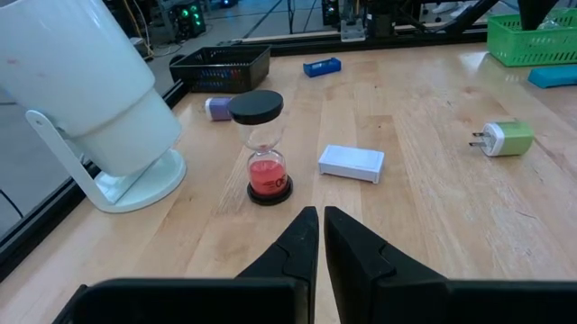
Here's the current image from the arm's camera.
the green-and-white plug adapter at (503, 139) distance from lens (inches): 10.9
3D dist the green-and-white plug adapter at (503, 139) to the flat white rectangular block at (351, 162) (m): 0.147
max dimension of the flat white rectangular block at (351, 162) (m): 0.062
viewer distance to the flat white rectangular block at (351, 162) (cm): 29.0
